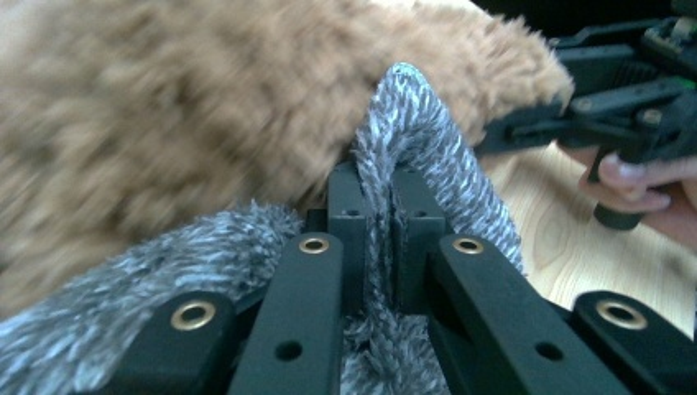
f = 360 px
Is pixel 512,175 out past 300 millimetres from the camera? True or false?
False.
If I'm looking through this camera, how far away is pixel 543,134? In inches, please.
6.5 inches.
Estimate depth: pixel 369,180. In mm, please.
98 millimetres.
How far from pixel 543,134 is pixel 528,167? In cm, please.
10.1 centimetres.
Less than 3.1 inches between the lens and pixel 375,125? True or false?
False.
